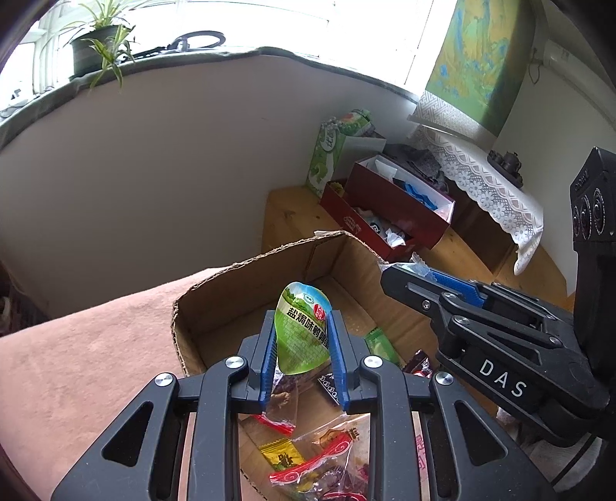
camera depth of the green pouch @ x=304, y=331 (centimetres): 10.6
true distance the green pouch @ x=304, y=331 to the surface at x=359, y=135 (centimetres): 67.4
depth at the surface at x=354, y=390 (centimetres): 7.0
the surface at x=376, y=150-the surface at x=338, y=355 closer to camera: surface at x=338, y=355
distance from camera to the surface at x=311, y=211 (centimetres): 73.5
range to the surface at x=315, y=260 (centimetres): 21.8
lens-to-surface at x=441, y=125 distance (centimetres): 86.9
